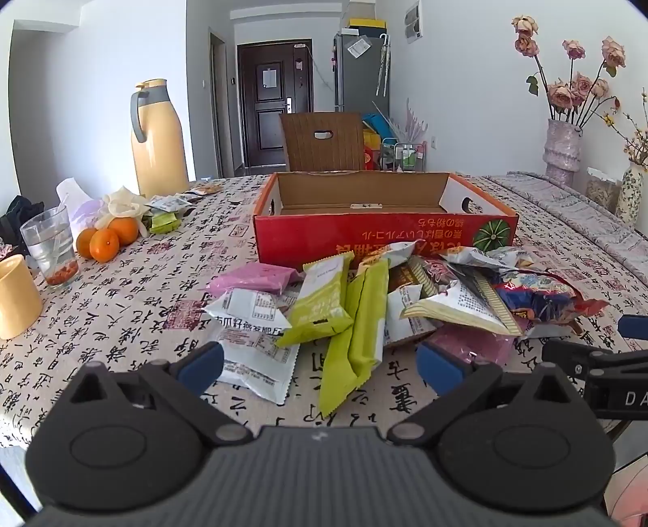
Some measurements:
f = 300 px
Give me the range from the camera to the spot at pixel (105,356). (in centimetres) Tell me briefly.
Approximately 22.2 centimetres.
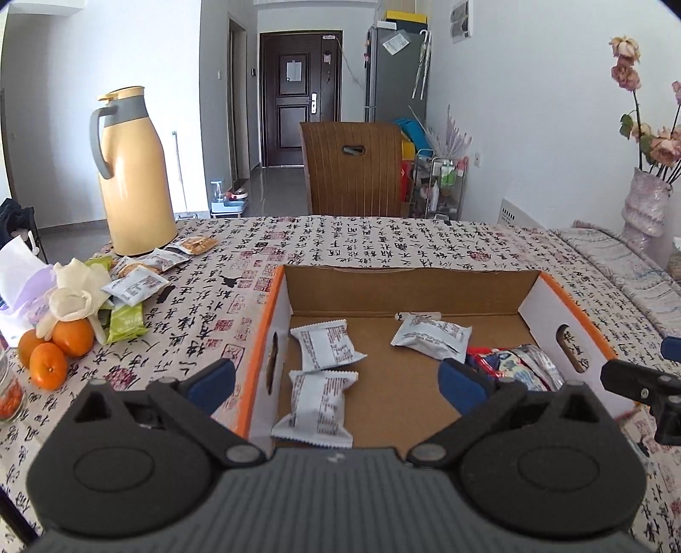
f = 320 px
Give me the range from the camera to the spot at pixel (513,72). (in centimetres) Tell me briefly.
Approximately 116.7 centimetres.
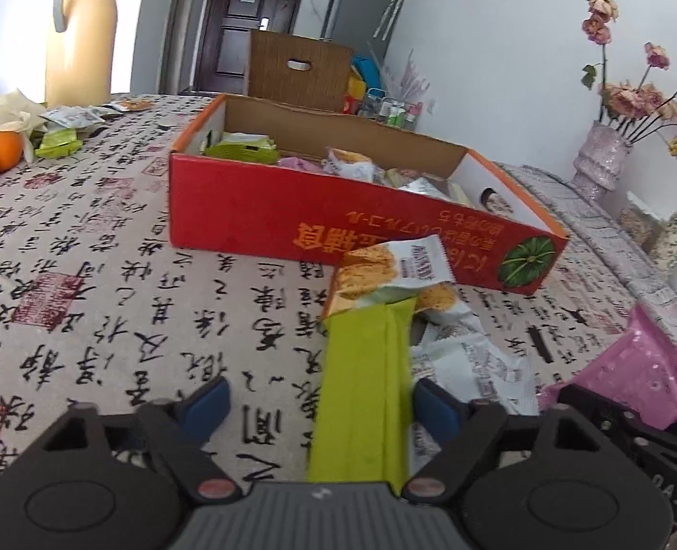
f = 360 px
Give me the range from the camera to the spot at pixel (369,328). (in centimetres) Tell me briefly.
Approximately 16.9 centimetres.
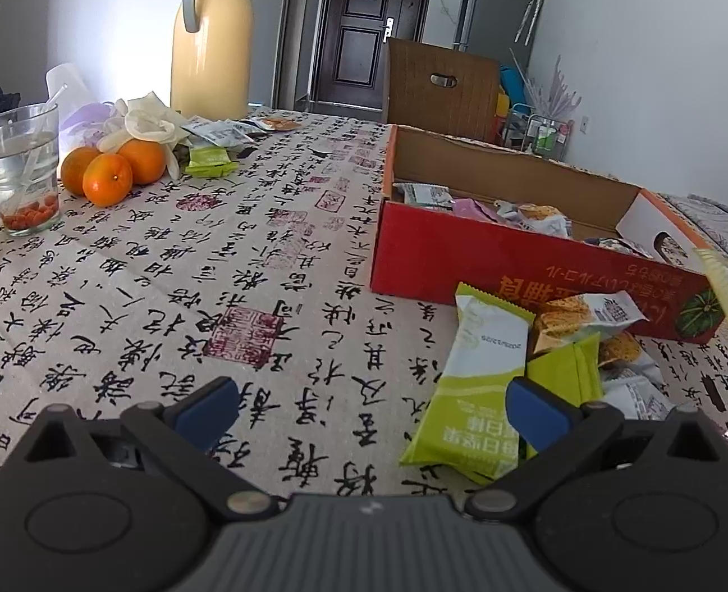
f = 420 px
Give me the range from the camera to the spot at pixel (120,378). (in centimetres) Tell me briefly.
Approximately 19.4 centimetres.
